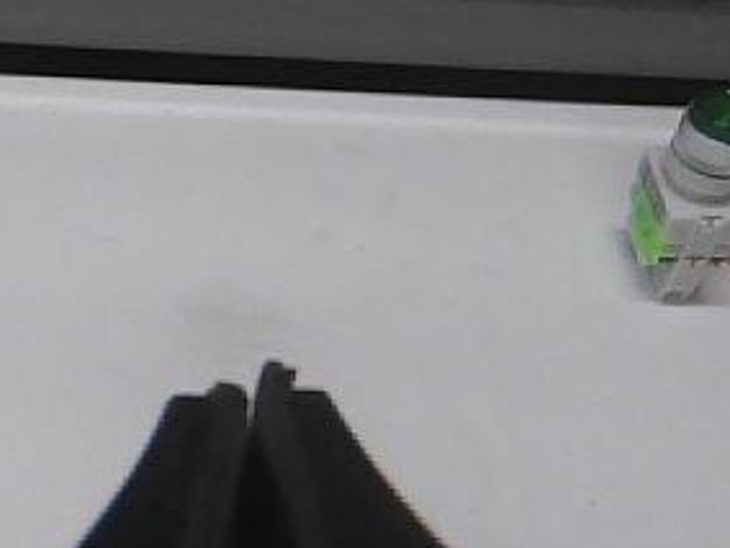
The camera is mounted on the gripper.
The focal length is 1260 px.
Between pixel [237, 276] and pixel [173, 428], the lens is nearest to pixel [173, 428].
Between pixel [235, 263] and pixel [384, 88], the lens is nearest to pixel [235, 263].
Between pixel [381, 528] and pixel [224, 279], the lens is nearest to pixel [381, 528].
The depth of pixel [669, 29] is 53.9 cm.
The actual distance between pixel [669, 29] and pixel [173, 428] is close to 46.3 cm.
